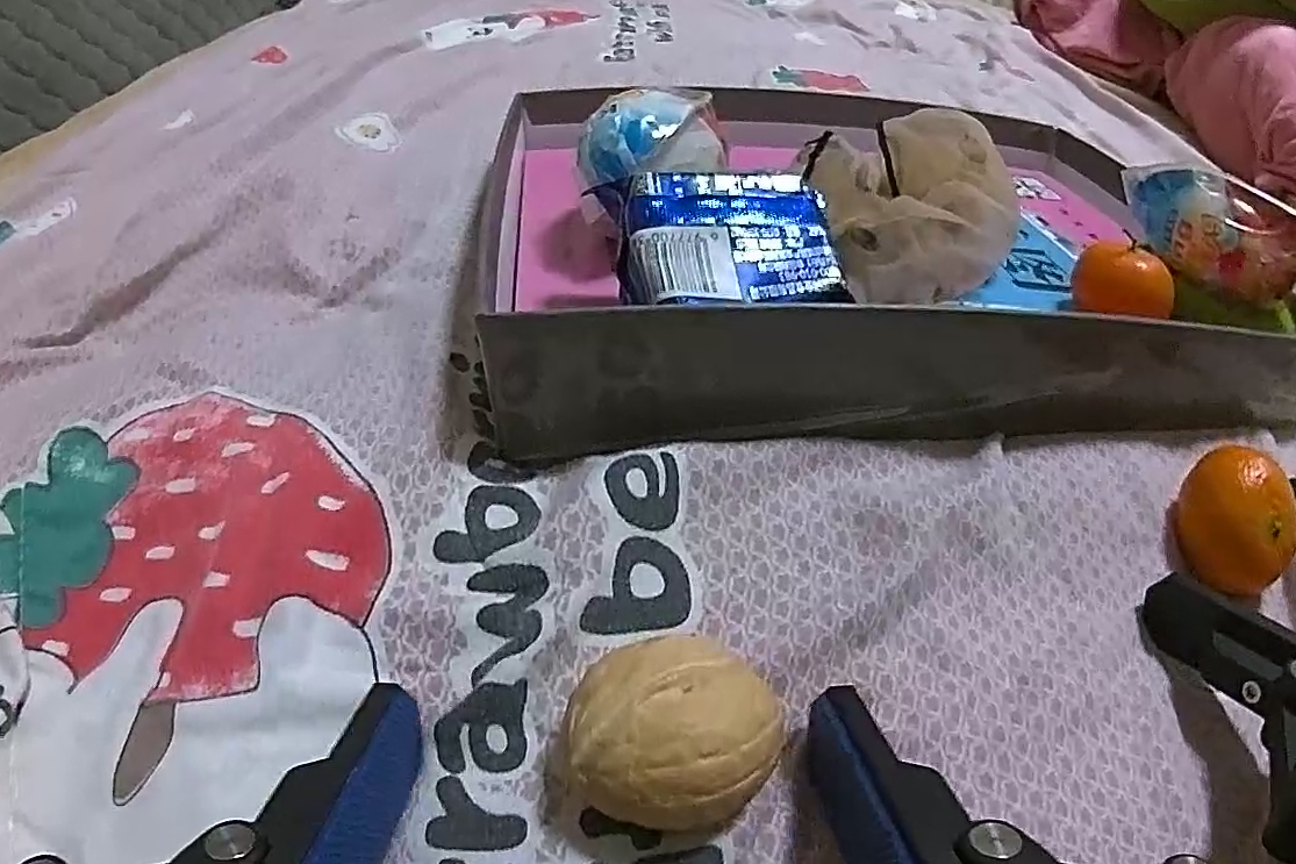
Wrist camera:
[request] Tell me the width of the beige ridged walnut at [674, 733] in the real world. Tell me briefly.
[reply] I'd estimate 3 centimetres.
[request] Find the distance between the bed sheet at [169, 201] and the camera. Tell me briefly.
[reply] Around 27 centimetres.
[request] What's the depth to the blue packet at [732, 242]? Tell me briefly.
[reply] 17 centimetres from the camera.
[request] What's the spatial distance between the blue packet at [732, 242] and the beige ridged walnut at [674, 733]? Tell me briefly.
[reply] Roughly 12 centimetres in a straight line.
